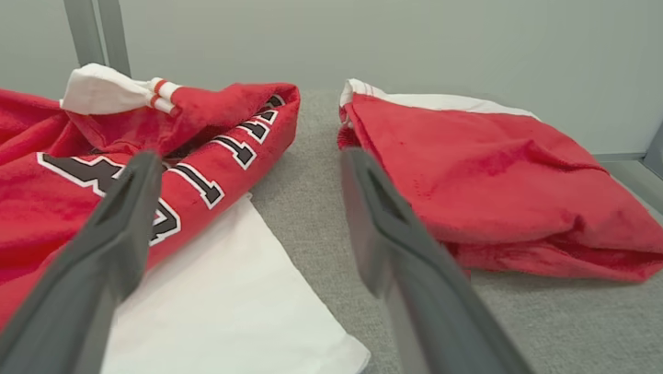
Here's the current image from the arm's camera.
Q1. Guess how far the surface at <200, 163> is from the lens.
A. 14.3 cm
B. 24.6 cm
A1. B.

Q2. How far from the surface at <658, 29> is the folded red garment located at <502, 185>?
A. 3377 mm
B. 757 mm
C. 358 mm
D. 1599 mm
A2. B.

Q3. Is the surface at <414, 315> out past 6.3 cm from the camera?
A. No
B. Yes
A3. B.

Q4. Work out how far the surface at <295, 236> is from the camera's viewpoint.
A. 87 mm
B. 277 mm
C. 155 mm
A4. B.

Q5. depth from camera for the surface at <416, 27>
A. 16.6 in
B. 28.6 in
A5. B.

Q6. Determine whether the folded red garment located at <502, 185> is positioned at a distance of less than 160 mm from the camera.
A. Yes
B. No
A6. B.

